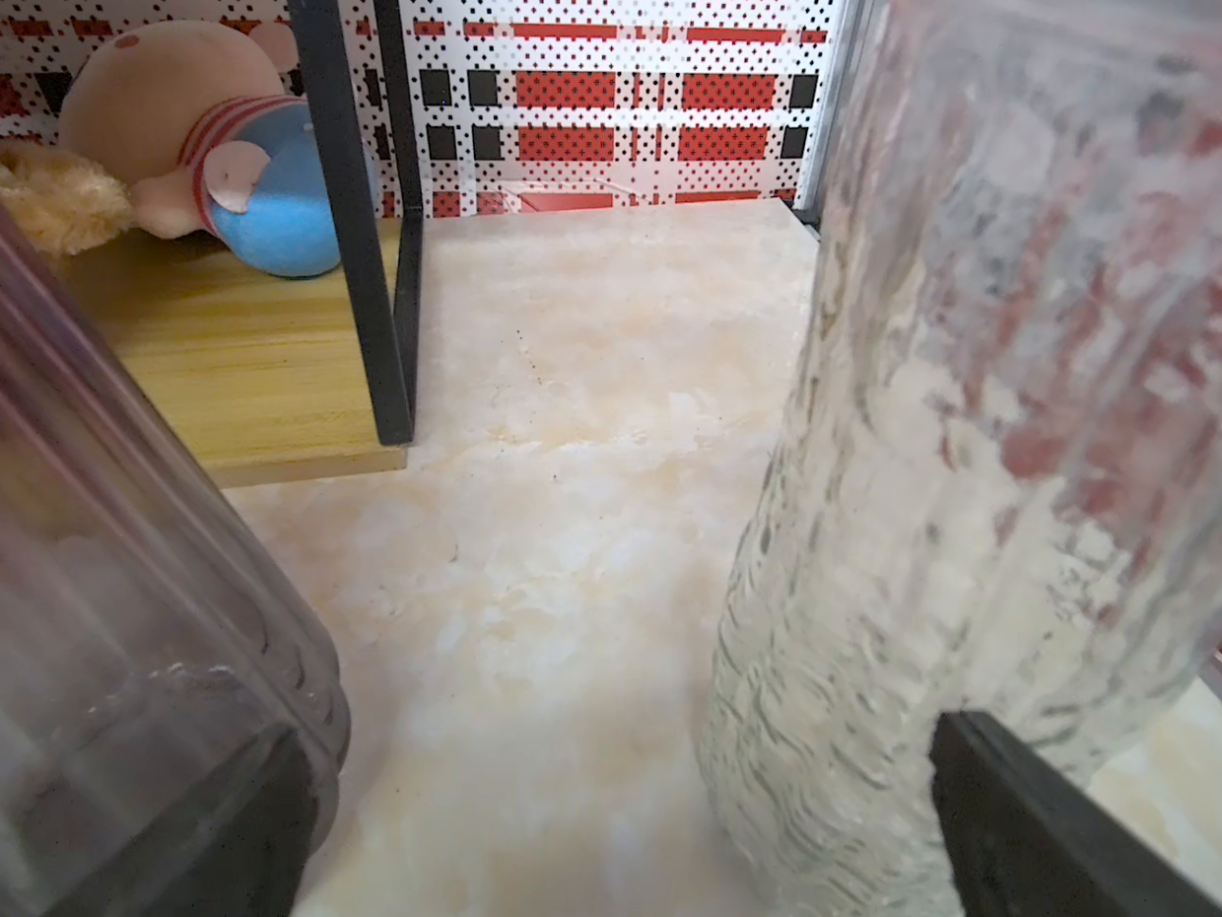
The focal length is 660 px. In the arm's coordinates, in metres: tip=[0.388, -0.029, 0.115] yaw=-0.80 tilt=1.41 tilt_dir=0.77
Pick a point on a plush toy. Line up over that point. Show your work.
Plush toy: pixel (180, 112)
Spot straight below the gripper: below the image
Gap right in the image ≈ -0.217 m
Gap up in the image ≈ 0.286 m
Image right, in the arm's axes = (cos(yaw), sin(yaw)) = (cos(-0.80), sin(-0.80)) = (0.697, -0.717)
Image up, in the arm's axes = (-sin(yaw), cos(yaw)) = (0.717, 0.697)
Move = gap right × image right + gap up × image up = -0.217 × (0.697, -0.717) + 0.286 × (0.717, 0.697) = (0.054, 0.355) m
Target = tip + move = (0.388, -0.029) + (0.054, 0.355) = (0.442, 0.326) m
Distance to move = √(0.054² + 0.355²) = 0.359 m
Lined up before the move (within 0.02 m)? 0.359 ≥ 0.02, so no
